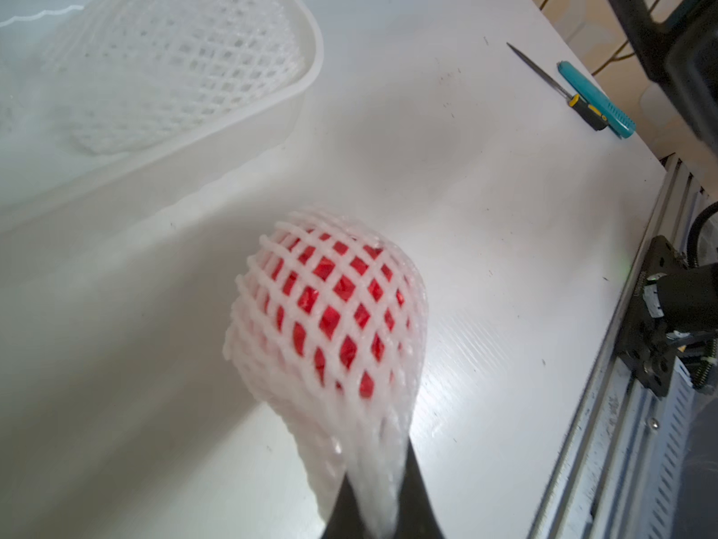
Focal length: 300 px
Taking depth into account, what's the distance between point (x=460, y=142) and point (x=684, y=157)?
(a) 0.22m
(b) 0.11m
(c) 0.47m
c
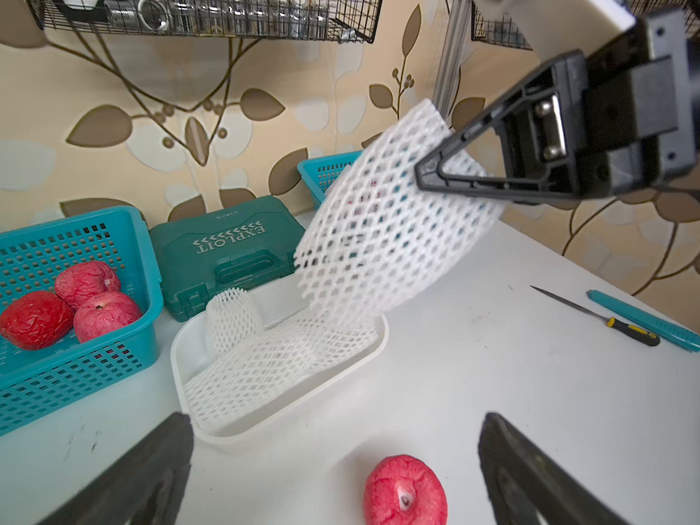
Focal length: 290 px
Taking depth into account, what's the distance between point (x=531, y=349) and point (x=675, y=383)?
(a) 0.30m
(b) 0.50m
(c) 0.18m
c
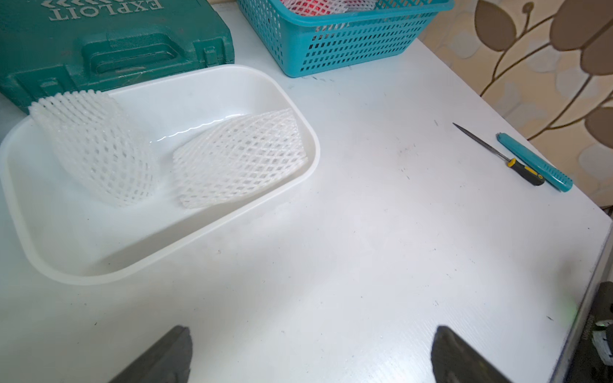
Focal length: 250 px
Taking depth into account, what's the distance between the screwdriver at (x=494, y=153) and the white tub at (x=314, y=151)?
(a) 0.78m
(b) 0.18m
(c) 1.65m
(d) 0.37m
d
